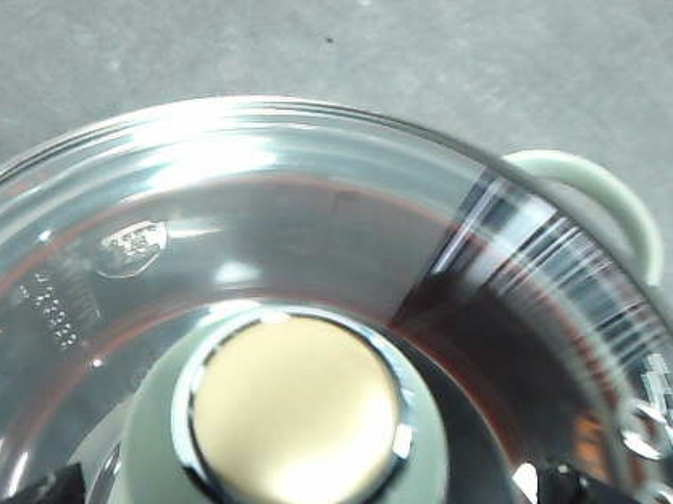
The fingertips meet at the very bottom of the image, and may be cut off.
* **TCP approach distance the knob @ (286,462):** 6 mm
